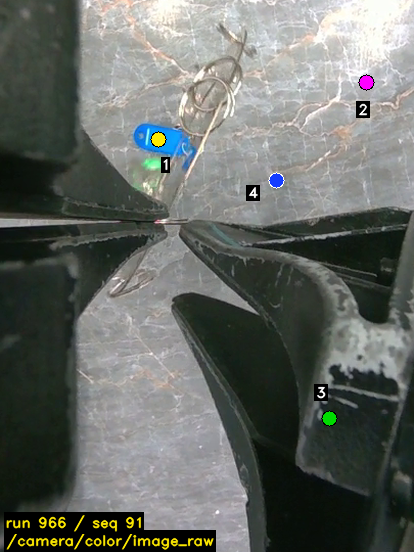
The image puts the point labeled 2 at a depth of thirteen inches.
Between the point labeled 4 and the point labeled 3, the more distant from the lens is the point labeled 4.
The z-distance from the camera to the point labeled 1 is fifteen inches.
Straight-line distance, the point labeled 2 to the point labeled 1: seven inches.
